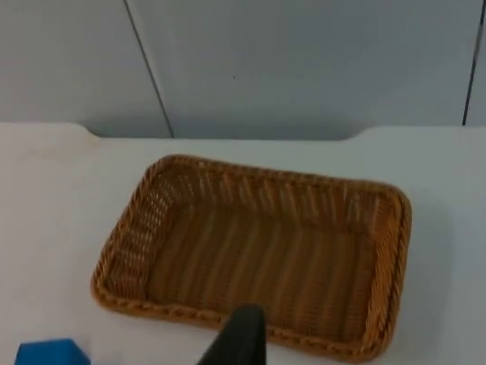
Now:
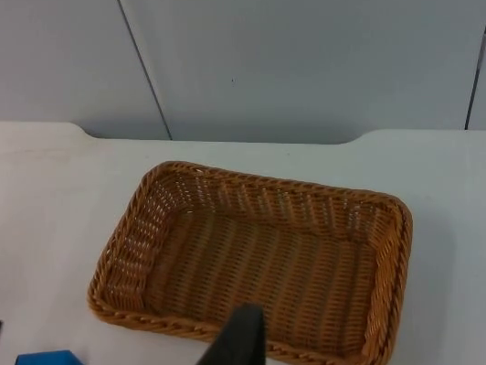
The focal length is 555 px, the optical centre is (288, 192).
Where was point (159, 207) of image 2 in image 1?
[162, 200]
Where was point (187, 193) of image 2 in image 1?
[189, 187]
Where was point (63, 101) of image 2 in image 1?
[67, 101]
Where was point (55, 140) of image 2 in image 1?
[59, 139]
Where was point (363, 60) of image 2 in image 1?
[362, 56]
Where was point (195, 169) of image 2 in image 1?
[198, 162]
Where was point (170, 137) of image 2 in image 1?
[172, 135]
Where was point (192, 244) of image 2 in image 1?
[194, 237]
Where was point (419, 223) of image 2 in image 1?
[419, 215]
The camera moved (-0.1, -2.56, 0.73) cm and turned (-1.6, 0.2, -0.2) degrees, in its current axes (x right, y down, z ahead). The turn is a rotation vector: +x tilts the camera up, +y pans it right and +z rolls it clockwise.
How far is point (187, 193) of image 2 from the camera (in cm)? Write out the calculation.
Match in image 1: (189, 187)
Lens distortion: small
Without the rotation = (189, 187) rotated by (1.6, -0.2, 0.2) degrees = (187, 171)
Disparity in y = 171 - 193 = -22 px
Pixels from centre = 171 - 192 = -21 px
Depth = (focal length * move down - pixels from centre * move ahead) / disparity = (555 * (-2.56) - (-21) * 0.73) / (-22) = (-1420.8 - (-15.33)) / (-22) = -1405.47 / (-22) = 63.9 cm
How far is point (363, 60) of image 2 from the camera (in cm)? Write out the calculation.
Match in image 1: (362, 56)
Lens distortion: small
Without the rotation = (362, 56) rotated by (1.6, -0.2, 0.2) degrees = (361, 40)
Disparity in y = 40 - 60 = -20 px
Pixels from centre = 40 - 192 = -152 px
Depth = (focal length * move down - pixels from centre * move ahead) / disparity = (555 * (-2.56) - (-152) * 0.73) / (-20) = (-1420.8 - (-110.96)) / (-20) = -1309.84 / (-20) = 65.5 cm
